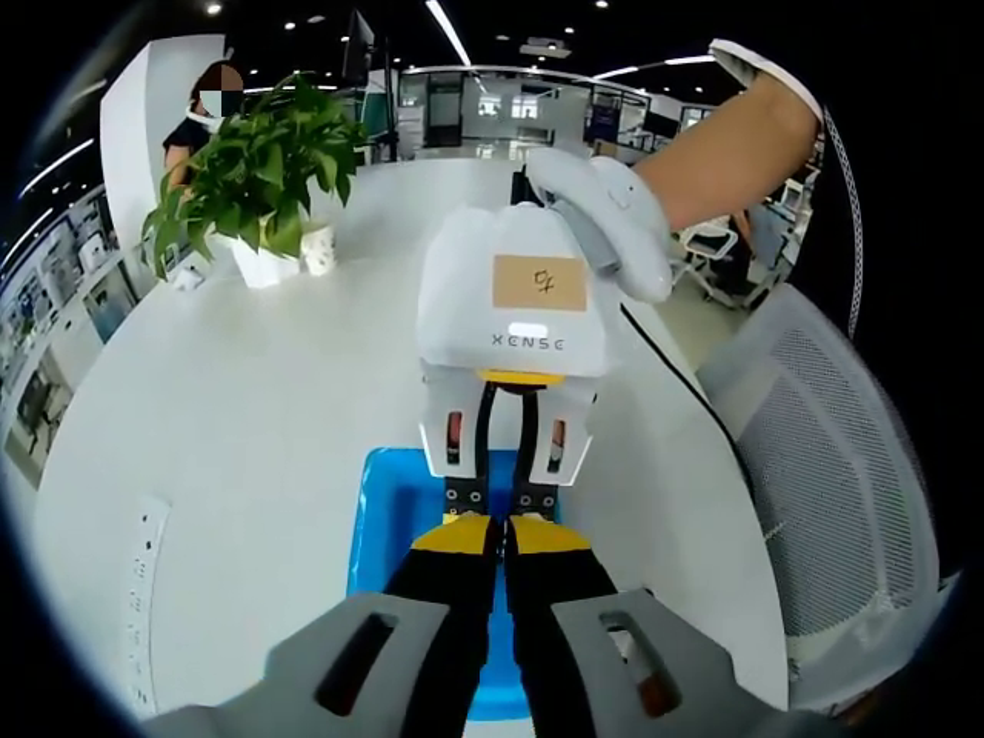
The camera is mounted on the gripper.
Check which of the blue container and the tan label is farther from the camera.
Between the blue container and the tan label, the object deeper in the scene is the blue container.
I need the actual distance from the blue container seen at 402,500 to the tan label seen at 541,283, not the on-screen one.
The distance from the blue container seen at 402,500 to the tan label seen at 541,283 is 19.9 cm.
